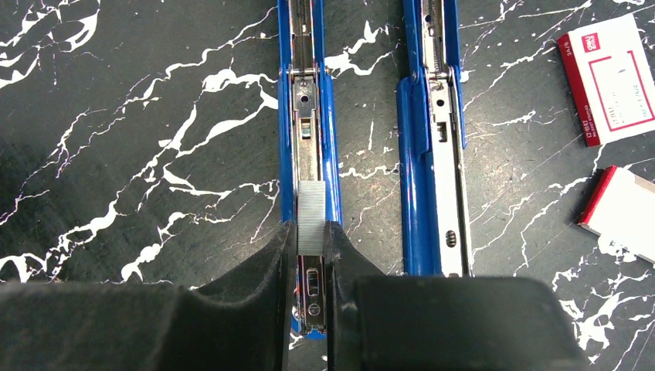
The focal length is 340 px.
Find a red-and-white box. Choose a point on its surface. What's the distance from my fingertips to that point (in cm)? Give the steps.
Where the fingertips would meet: at (310, 228), depth: about 14.9 cm
Red-and-white box: at (601, 48), depth: about 19.1 cm
Forward = object depth - fingertip depth = 19.1 - 14.9 = 4.2 cm
Right of the fingertips: about 16.6 cm
Down from the fingertips: about -9.9 cm
Distance = sqrt(forward^2 + right^2 + down^2) = sqrt(4.2^2 + 16.6^2 + (-9.9)^2) = 19.8 cm
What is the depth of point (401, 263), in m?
0.198
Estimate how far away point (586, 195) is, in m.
0.200
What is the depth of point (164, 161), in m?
0.200
